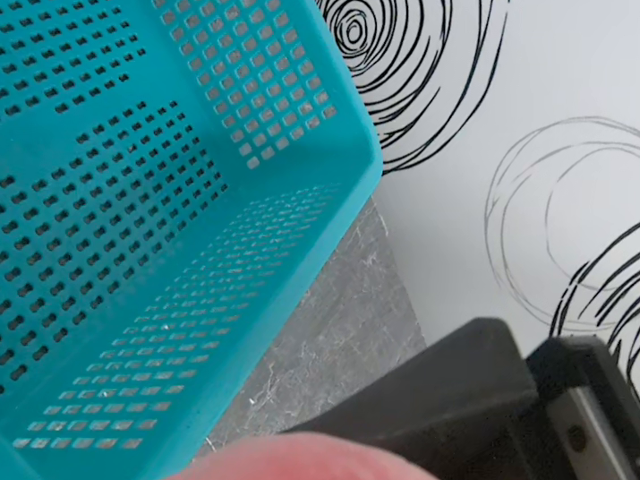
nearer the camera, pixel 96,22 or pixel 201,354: pixel 201,354
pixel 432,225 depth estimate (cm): 69.7
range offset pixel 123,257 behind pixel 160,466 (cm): 15.4
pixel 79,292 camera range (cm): 33.0
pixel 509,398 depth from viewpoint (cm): 11.2
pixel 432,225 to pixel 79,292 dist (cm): 45.2
